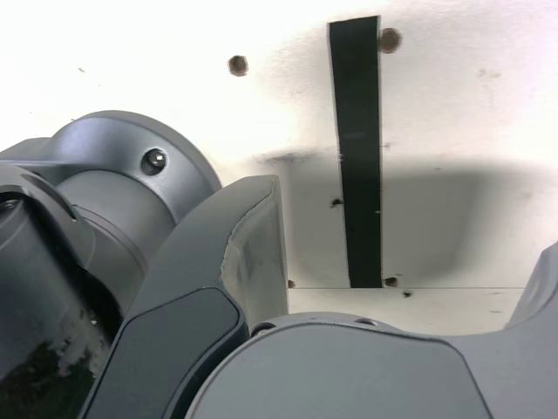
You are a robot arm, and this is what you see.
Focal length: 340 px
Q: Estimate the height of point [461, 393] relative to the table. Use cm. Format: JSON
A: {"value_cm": 12.8}
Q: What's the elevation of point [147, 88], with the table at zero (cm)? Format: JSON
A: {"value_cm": 0.0}
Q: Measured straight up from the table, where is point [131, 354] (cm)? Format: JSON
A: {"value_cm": 12.4}
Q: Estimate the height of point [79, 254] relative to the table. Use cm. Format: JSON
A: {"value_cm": 7.7}
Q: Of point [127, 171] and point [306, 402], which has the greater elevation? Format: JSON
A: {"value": "point [306, 402]"}
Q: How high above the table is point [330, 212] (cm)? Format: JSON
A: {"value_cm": 0.0}
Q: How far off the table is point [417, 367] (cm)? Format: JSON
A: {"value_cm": 12.4}
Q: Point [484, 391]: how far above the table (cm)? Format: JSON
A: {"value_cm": 12.7}
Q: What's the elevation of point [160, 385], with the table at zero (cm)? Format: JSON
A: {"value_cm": 12.9}
